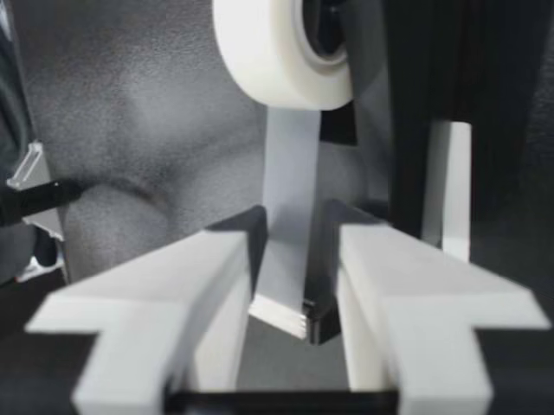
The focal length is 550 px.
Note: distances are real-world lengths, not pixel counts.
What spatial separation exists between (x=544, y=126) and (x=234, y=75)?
9.2cm

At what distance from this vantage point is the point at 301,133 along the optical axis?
15.7 cm

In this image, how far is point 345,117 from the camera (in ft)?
0.533

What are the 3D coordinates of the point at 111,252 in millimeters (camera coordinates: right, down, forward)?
(-111, 26, 375)

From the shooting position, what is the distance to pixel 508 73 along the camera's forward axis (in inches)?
6.42

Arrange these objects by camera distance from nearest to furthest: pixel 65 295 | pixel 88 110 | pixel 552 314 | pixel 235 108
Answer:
pixel 65 295
pixel 552 314
pixel 235 108
pixel 88 110

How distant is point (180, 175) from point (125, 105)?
0.176 feet

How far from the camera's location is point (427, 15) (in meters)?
0.145

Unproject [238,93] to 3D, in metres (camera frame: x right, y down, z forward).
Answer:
(-0.016, -0.054, 0.243)

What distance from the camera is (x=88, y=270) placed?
0.408 metres

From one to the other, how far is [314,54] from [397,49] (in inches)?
0.86

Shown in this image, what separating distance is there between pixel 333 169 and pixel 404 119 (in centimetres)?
2.8

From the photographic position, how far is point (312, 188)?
0.152 meters

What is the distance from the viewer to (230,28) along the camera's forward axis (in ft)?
0.454

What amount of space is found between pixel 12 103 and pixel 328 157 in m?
0.623

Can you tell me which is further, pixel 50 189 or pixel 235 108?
pixel 50 189

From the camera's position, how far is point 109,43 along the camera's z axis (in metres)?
0.299

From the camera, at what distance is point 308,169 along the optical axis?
0.153 m

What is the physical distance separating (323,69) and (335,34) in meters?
0.010

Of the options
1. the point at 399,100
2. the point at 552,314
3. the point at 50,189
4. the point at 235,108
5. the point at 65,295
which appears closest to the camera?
the point at 65,295

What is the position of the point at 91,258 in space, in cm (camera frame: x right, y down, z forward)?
(-13.2, 3.1, 39.9)

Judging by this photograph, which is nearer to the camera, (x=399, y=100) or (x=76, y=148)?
(x=399, y=100)

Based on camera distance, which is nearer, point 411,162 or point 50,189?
point 411,162
